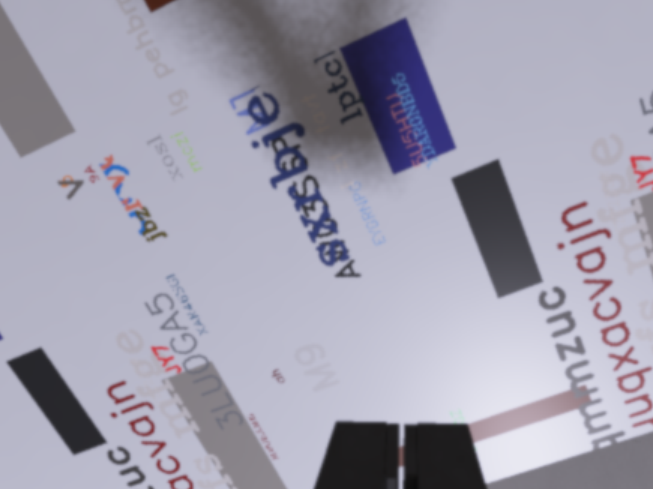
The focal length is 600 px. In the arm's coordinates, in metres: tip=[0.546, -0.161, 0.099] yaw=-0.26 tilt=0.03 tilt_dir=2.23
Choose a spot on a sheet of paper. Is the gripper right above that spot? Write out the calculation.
Sheet of paper: at (371, 209)
Spot straight below the gripper: (409, 321)
Gap right in the image ≈ -0.011 m
Gap up in the image ≈ 0.033 m
Image right, in the arm's axes = (cos(yaw), sin(yaw)) = (cos(-0.26), sin(-0.26)) = (0.966, -0.257)
Image up, in the arm's axes = (-sin(yaw), cos(yaw)) = (0.257, 0.966)
Move = gap right × image right + gap up × image up = -0.011 × (0.966, -0.257) + 0.033 × (0.257, 0.966) = (-0.002, 0.035) m
New position = tip + move = (0.546, -0.161) + (-0.002, 0.035) = (0.544, -0.126) m
Length of the move = √((-0.002)² + 0.035²) = 0.035 m
Lined up (within 0.02 m)? 0.035 ≥ 0.02, so no
